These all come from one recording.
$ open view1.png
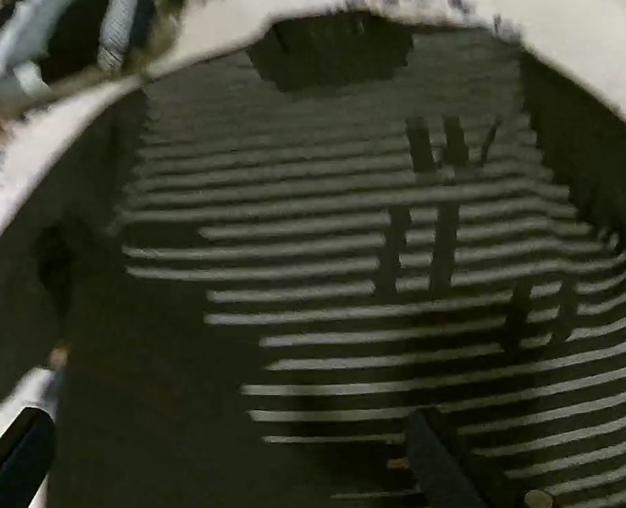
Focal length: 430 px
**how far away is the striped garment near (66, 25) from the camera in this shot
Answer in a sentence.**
The range from the camera to the striped garment near (66, 25) is 0.37 meters.

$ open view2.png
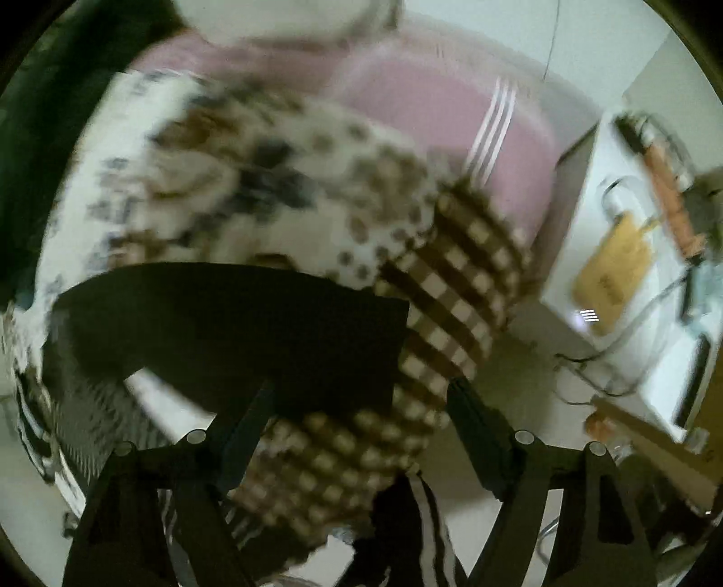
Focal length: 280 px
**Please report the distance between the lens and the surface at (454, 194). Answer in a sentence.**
The surface at (454, 194) has a depth from the camera of 0.17 meters.

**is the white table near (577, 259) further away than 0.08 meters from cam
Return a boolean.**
True

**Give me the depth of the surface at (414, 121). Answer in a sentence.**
The surface at (414, 121) has a depth from the camera of 0.17 meters.

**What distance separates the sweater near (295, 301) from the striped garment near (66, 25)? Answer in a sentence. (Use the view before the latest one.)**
A string stretched from the sweater near (295, 301) to the striped garment near (66, 25) would measure 0.39 meters.

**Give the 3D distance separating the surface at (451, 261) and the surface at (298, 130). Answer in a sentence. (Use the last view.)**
Between the surface at (451, 261) and the surface at (298, 130), the distance is 0.15 meters.

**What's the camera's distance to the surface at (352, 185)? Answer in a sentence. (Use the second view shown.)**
The range from the camera to the surface at (352, 185) is 0.18 meters.

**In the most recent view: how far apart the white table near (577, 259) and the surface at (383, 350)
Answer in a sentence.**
A string stretched from the white table near (577, 259) to the surface at (383, 350) would measure 0.17 meters.

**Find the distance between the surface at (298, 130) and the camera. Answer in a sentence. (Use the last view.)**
From the lens, the surface at (298, 130) is about 0.19 meters away.

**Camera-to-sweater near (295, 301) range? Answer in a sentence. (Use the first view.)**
The estimated depth of the sweater near (295, 301) from the camera is 0.29 meters.

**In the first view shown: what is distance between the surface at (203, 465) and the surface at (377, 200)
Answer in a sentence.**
distance from the surface at (203, 465) to the surface at (377, 200) is roughly 0.22 meters

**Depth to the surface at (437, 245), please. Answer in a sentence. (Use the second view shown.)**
The surface at (437, 245) appears at a camera distance of 0.17 meters.

